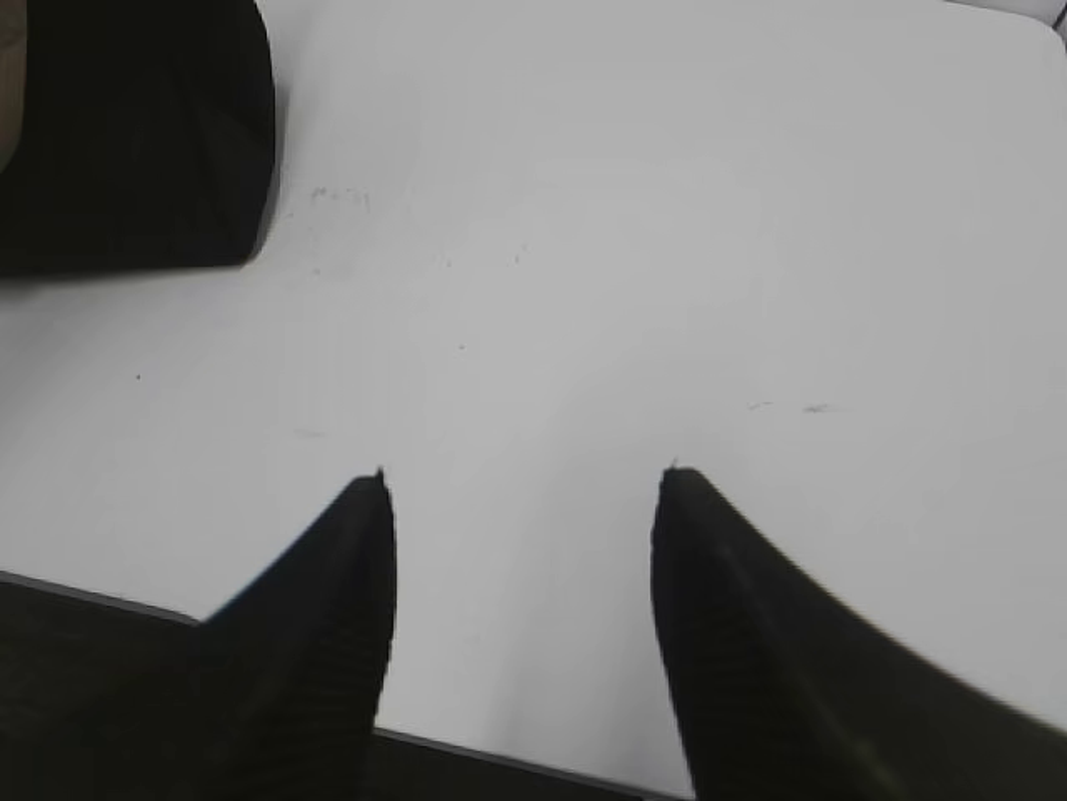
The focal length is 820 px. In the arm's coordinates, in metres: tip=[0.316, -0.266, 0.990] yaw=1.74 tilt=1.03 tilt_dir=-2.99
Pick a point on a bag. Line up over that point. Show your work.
Bag: pixel (132, 132)
Spot straight below the gripper: (500, 781)
Error right in the picture ≈ -0.166 m
Error up in the picture ≈ 0.250 m
Picture right, in the arm's axes = (cos(yaw), sin(yaw)) = (cos(1.74), sin(1.74)) = (-0.168, 0.986)
Picture up, in the arm's axes = (-sin(yaw), cos(yaw)) = (-0.986, -0.168)
Move = error right × picture right + error up × picture up = -0.166 × (-0.168, 0.986) + 0.250 × (-0.986, -0.168) = (-0.219, -0.206) m
Target = tip + move = (0.316, -0.266) + (-0.219, -0.206) = (0.097, -0.472) m
Length of the move = √((-0.219)² + (-0.206)²) = 0.301 m
Already lined up (within 0.02 m)? 0.301 ≥ 0.02, so no
